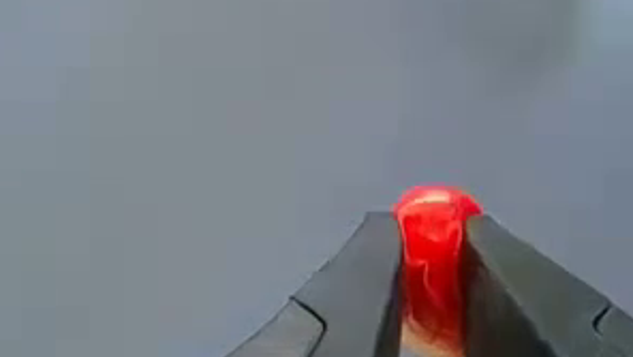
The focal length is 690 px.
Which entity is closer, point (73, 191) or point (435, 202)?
point (435, 202)

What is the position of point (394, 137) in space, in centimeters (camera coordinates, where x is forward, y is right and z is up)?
(31.5, 3.6, 1.9)

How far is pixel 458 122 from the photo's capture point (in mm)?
321

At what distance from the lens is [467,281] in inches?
3.58

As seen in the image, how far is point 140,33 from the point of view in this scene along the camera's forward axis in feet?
1.068

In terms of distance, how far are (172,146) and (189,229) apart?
0.039m

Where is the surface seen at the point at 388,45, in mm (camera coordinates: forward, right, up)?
(335, 36, 65)

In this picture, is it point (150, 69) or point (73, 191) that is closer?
point (73, 191)

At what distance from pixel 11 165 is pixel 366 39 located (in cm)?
16.7

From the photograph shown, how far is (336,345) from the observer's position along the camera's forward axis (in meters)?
0.065

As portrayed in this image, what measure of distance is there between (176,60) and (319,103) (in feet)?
0.226

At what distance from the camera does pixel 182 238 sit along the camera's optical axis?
0.289m

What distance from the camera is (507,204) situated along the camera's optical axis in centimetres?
30.7

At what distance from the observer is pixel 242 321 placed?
0.279 metres

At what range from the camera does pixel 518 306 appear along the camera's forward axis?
7.1 centimetres

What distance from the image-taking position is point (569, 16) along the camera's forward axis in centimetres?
35.2

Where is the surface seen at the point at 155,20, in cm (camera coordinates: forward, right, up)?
(32.9, -7.6, 7.5)

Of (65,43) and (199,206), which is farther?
(65,43)

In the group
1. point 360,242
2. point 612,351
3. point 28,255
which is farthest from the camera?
point 28,255

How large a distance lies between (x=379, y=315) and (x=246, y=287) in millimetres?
217

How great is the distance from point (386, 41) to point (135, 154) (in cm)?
12.9

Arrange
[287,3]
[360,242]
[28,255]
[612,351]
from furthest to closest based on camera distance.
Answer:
1. [287,3]
2. [28,255]
3. [360,242]
4. [612,351]

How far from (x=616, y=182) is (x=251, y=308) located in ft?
0.579
